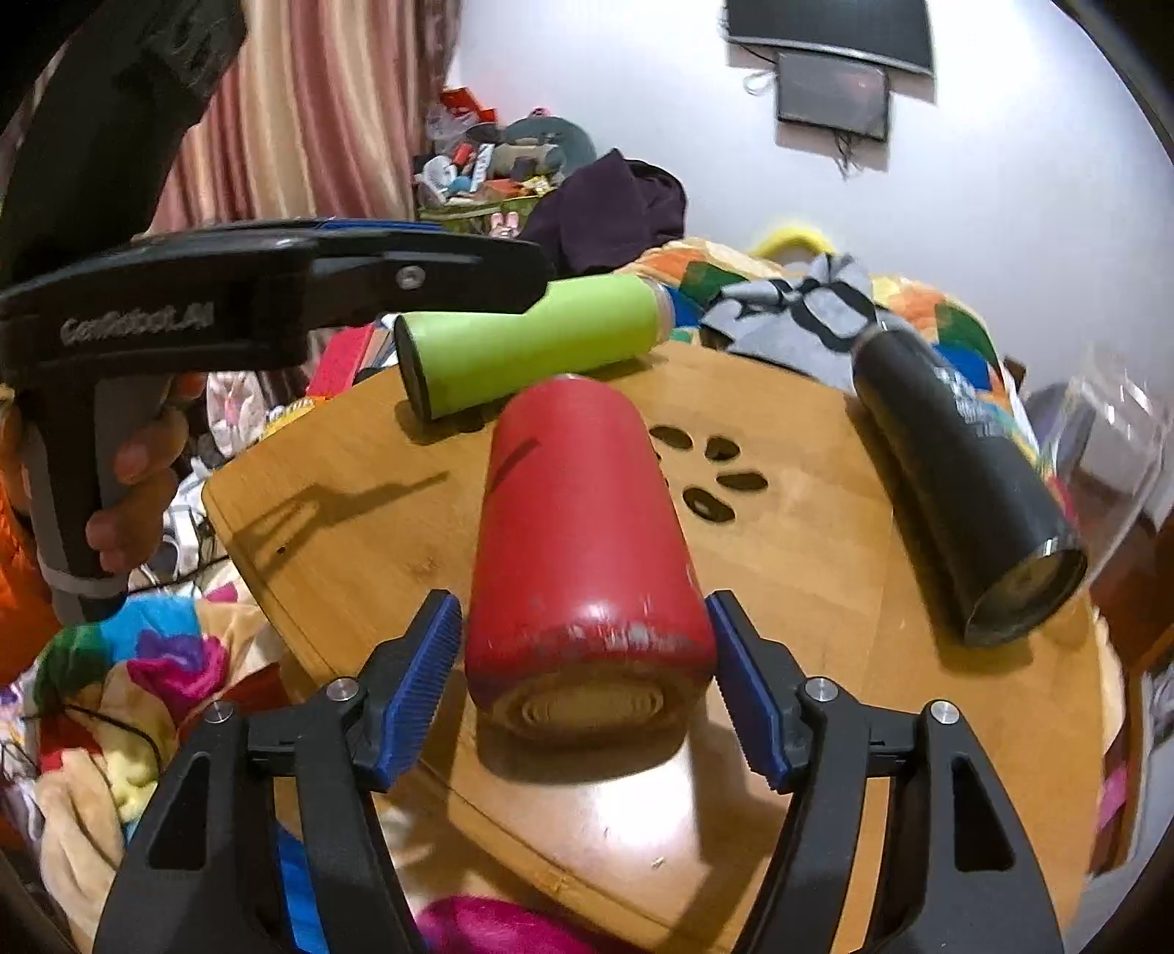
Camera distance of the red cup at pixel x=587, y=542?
10.0 cm
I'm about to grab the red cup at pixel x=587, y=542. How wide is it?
5.4 cm
